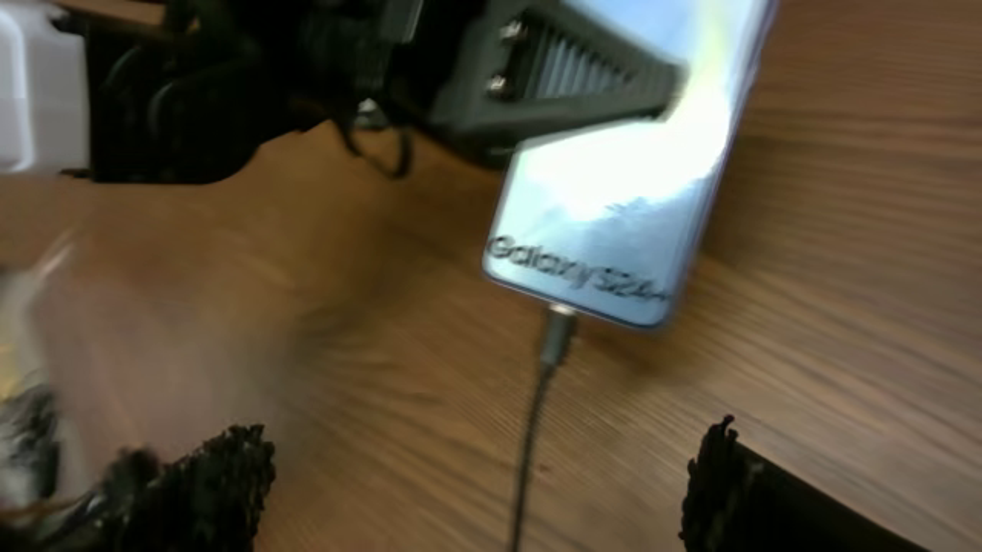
1. Must the end effector translate rightward to align with the phone?
Yes.
2. Report the phone's offset above or below the gripper's aim line in the gripper frame. I need it in millimetres.
22 up
3. tcp to the phone along the approach axis, how far
I need it in millimetres. Just the number.
109
